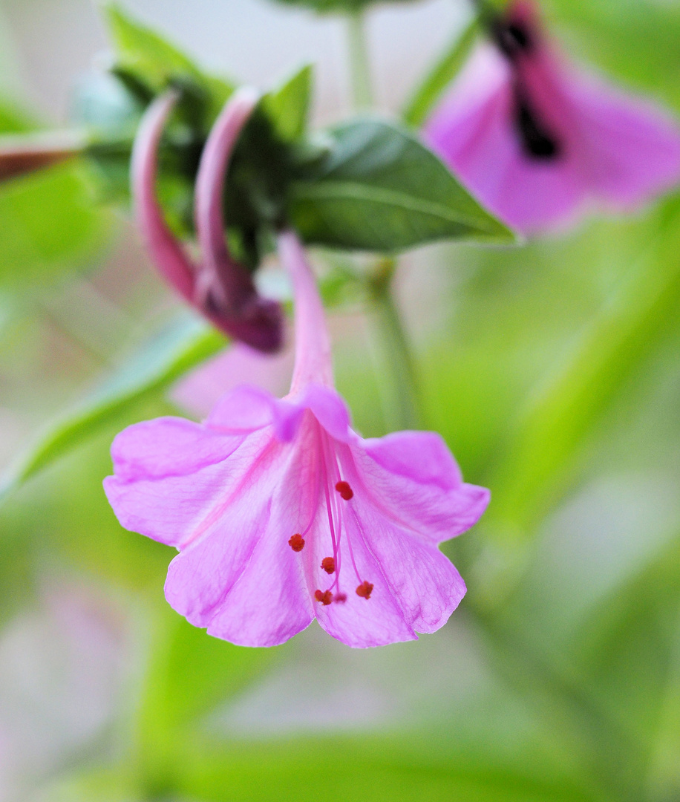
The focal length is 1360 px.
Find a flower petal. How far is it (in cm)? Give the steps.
Pixel: (252, 555)
Endpoints: (220, 637), (301, 438)
Size in the image = sqrt((301 - 220)**2 + (637 - 438)**2) = 215 px
Actual size ~ 1.5 cm
Distance from the camera = focal length * actual size / size in the image = 1360 * 1.5 / 215 = 9.5 cm
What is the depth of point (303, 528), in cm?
10.1
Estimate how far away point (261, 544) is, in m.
0.10
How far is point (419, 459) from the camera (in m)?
0.09
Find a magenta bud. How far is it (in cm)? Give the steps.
Pixel: (216, 266)
Endpoints: (162, 94), (240, 340)
Size in the image = sqrt((240 - 162)**2 + (340 - 94)**2) = 258 px
Actual size ~ 1.9 cm
Distance from the camera = focal length * actual size / size in the image = 1360 * 1.9 / 258 = 10.0 cm
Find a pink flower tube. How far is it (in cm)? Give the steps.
Pixel: (297, 507)
Endpoints: (123, 433), (463, 584)
Size in the image = sqrt((463 - 123)**2 + (584 - 433)**2) = 372 px
Actual size ~ 2.6 cm
Distance from the camera = focal length * actual size / size in the image = 1360 * 2.6 / 372 = 9.5 cm
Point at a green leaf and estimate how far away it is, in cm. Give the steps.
Pixel: (385, 194)
Endpoints: (297, 182), (511, 235)
Size in the image = sqrt((511 - 297)**2 + (235 - 182)**2) = 220 px
Actual size ~ 1.6 cm
Distance from the camera = focal length * actual size / size in the image = 1360 * 1.6 / 220 = 9.9 cm
